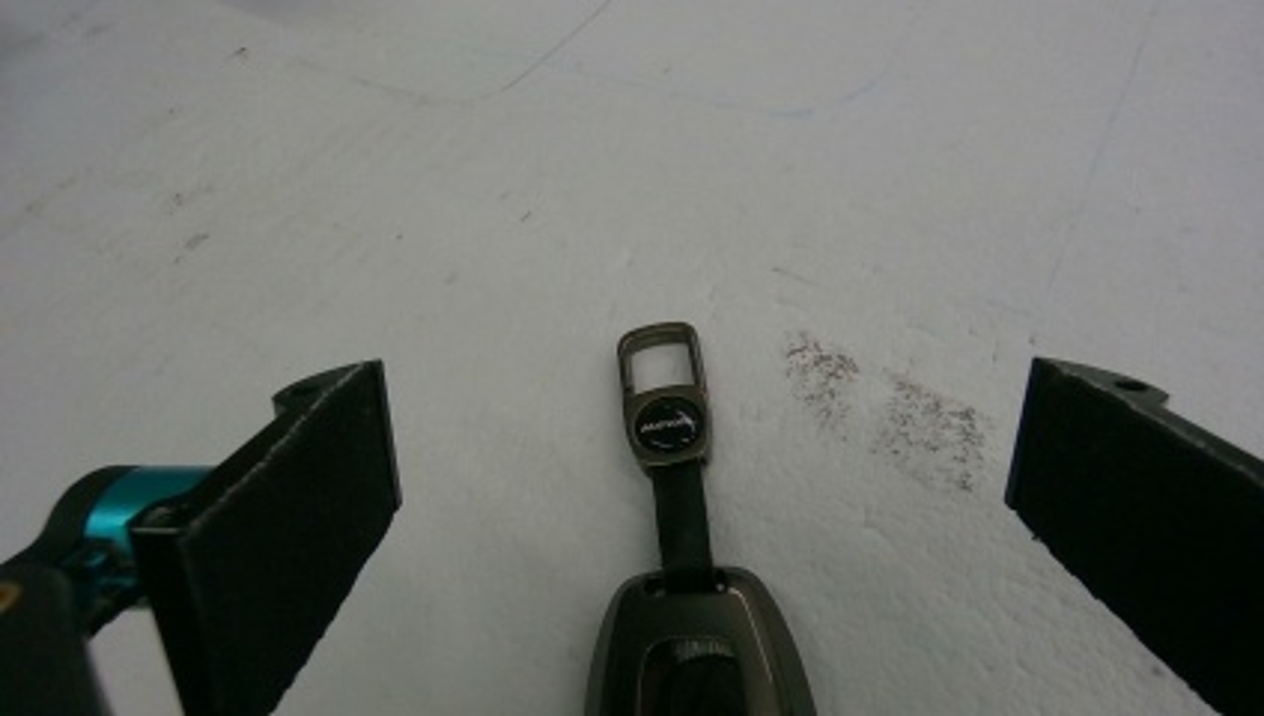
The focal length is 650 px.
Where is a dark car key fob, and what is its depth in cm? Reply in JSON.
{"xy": [696, 657], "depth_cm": 11.2}
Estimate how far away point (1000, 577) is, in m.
0.13
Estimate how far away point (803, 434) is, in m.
0.15
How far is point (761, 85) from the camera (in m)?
0.23
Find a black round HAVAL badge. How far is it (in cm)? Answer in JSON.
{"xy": [669, 422], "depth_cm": 15.1}
